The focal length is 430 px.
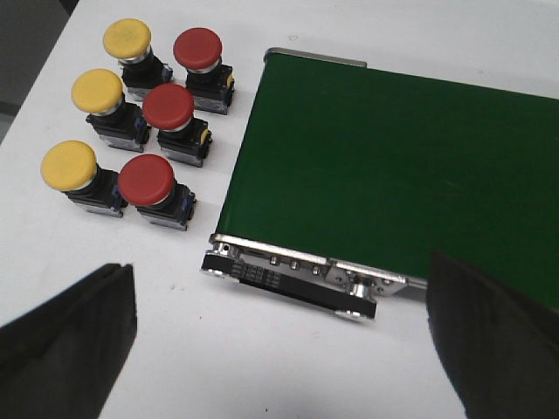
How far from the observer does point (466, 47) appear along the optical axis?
1.357 feet

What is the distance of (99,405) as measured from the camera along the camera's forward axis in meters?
0.086

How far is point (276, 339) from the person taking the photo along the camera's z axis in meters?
0.327

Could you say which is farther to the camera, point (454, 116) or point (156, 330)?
point (156, 330)

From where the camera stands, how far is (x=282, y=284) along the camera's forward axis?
11.07 inches

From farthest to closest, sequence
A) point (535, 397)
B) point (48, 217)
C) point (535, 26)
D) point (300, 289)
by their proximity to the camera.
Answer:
1. point (535, 26)
2. point (48, 217)
3. point (300, 289)
4. point (535, 397)

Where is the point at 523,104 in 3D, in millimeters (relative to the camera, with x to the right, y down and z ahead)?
(175, -62, 310)

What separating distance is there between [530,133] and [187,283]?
0.911 feet

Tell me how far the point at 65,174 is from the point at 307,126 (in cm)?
17.2

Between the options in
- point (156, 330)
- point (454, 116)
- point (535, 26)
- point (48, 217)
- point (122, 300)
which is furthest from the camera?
point (535, 26)

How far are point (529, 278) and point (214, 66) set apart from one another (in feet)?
0.878

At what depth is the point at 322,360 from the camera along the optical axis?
321 mm

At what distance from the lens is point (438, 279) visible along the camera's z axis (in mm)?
102

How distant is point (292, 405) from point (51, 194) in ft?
0.870

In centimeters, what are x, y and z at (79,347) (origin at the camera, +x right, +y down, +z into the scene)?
(-3.6, 2.8, 7.8)

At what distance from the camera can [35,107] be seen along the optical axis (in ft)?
1.339

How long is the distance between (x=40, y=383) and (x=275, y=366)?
10.83 inches

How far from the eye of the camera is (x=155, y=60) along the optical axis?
37.1cm

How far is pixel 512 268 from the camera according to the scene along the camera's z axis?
0.886ft

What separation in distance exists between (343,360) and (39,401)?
0.283 metres

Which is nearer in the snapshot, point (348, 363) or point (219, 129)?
point (348, 363)

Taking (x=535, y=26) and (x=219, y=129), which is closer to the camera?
(x=219, y=129)

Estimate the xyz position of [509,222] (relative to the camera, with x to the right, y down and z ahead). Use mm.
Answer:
(149, 21, 281)
